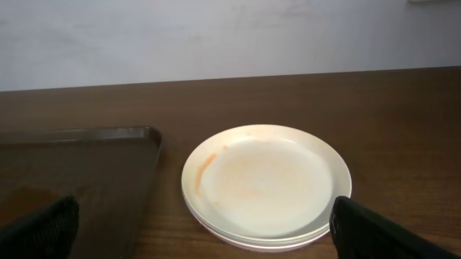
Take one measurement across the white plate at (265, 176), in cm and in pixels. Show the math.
True size ≈ 18.6 cm
Edges: (182, 183), (350, 183)
Size in pixels = 350 - 182 = 168 px
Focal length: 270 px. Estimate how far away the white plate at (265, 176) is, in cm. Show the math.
Distance from the camera = focal length · true size / size in pixels = 270 · 18.6 / 168 = 29.9 cm
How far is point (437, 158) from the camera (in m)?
0.331
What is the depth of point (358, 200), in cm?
28.8
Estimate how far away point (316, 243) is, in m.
0.249
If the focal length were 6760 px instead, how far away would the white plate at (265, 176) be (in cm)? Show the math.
Distance from the camera = focal length · true size / size in pixels = 6760 · 18.6 / 168 = 748.4 cm
